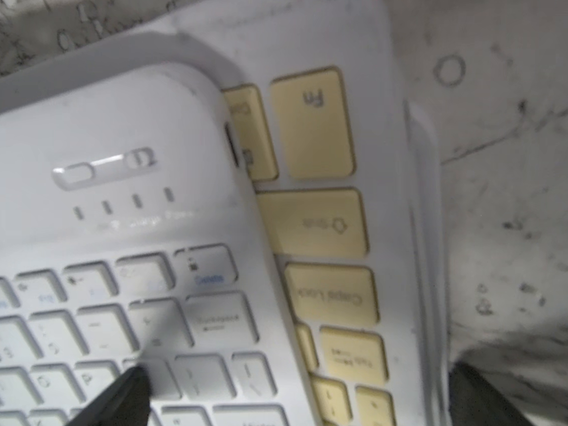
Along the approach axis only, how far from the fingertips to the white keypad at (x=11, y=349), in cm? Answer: About 1.1 cm.
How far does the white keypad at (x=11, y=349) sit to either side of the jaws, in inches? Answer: Left 3.6 in.
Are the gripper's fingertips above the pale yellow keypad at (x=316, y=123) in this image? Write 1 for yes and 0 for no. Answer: 0.
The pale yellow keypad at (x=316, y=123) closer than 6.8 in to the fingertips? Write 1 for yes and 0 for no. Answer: 1
